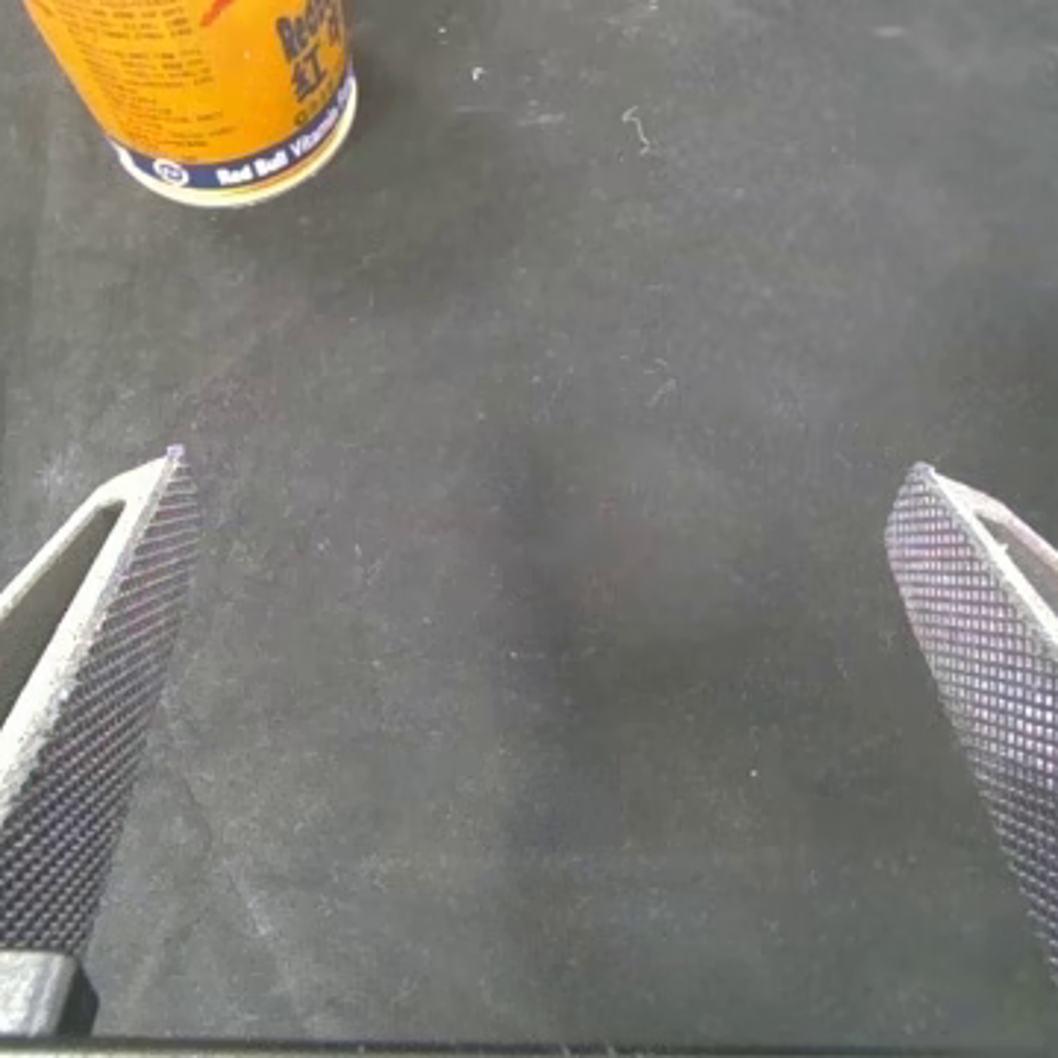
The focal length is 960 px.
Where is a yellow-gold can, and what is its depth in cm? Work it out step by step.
Location: (192, 89)
Edges: (83, 104), (357, 104)
Apparent size = 357 − 83 = 274 px
Real size ≈ 6.3 cm
Distance = focal length × real size ÷ apparent size = 960 × 6.3 ÷ 274 = 22.1 cm
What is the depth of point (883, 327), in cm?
20.9
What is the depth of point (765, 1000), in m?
0.173
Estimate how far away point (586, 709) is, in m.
0.190
